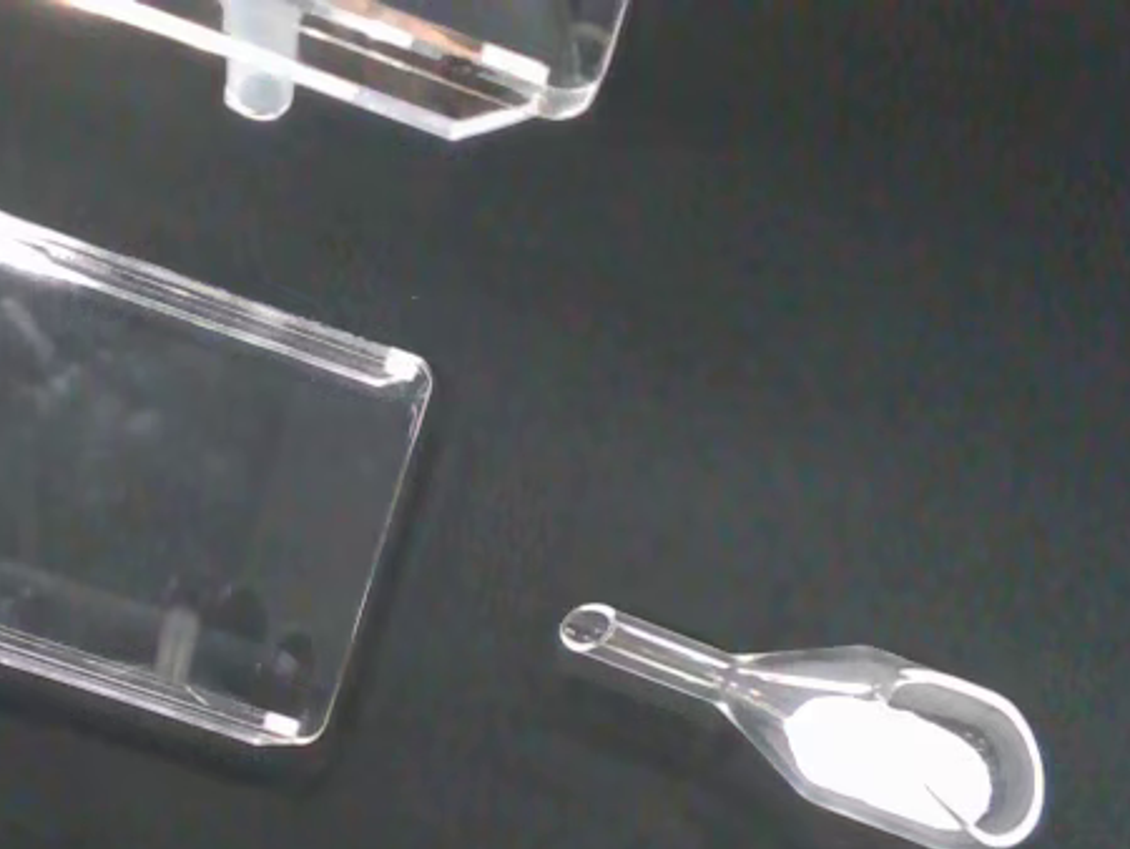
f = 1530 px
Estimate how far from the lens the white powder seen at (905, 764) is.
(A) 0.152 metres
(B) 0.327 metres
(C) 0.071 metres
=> (B)
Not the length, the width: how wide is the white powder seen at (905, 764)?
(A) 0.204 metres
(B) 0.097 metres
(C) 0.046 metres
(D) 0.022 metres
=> (D)
